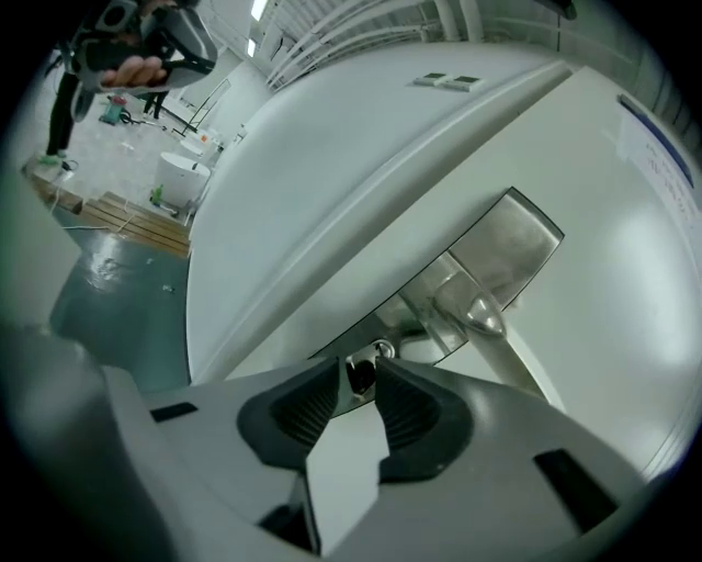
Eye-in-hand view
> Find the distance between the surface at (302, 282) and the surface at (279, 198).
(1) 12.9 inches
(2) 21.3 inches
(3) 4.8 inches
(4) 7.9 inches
(1) 12.9 inches
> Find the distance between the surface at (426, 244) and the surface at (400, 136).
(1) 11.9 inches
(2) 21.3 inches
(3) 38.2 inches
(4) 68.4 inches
(1) 11.9 inches
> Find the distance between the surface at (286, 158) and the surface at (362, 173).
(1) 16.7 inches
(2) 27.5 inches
(1) 16.7 inches
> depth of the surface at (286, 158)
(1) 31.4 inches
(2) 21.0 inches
(2) 21.0 inches
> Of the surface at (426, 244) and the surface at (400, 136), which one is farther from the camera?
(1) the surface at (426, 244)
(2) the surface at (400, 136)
(2) the surface at (400, 136)
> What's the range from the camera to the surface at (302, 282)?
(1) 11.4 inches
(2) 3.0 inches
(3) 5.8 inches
(1) 11.4 inches
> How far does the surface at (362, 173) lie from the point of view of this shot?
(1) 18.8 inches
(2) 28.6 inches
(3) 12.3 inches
(3) 12.3 inches
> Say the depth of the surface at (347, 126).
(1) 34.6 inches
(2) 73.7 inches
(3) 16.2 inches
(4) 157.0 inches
(3) 16.2 inches
